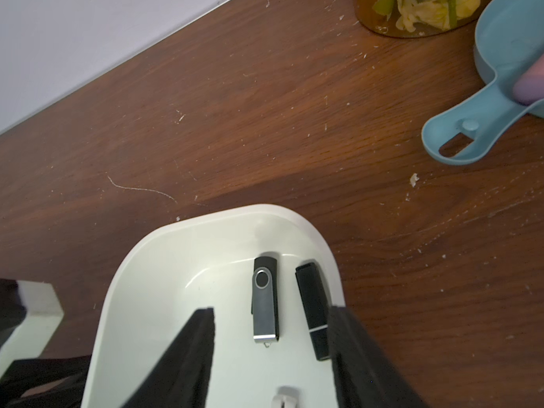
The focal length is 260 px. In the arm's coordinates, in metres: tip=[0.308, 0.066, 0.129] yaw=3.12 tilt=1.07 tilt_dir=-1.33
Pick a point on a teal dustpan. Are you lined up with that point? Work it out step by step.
Teal dustpan: pixel (537, 8)
Spot straight below the gripper: (331, 336)
Offset right in the picture: about 0.200 m
Offset up in the picture: about 0.221 m
Picture right, in the arm's axes = (cos(yaw), sin(yaw)) = (cos(3.12), sin(3.12)) = (-1.000, 0.022)
Picture up, in the arm's axes = (-sin(yaw), cos(yaw)) = (-0.022, -1.000)
Move = offset right * picture right + offset up * picture up = 0.200 * (-1.000, 0.022) + 0.221 * (-0.022, -1.000) = (-0.205, -0.217) m
Target = tip + move = (0.308, 0.066) + (-0.205, -0.217) = (0.103, -0.151) m
Length of the move = sqrt((-0.205)^2 + (-0.217)^2) = 0.299 m
Lined up (within 0.02 m)? 0.299 >= 0.02, so no
